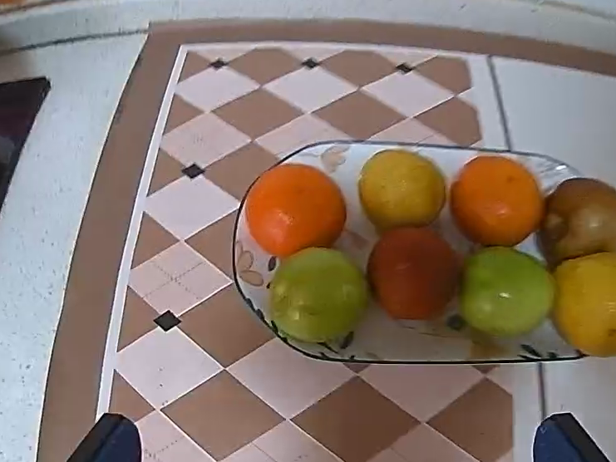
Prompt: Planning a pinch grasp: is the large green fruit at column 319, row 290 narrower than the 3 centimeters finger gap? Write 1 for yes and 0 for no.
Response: 0

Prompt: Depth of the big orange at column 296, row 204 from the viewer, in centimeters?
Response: ~30.0 centimeters

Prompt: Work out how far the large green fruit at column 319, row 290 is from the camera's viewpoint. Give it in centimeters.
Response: ~27.8 centimeters

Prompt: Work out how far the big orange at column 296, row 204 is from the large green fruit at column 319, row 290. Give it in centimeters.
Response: ~5.7 centimeters

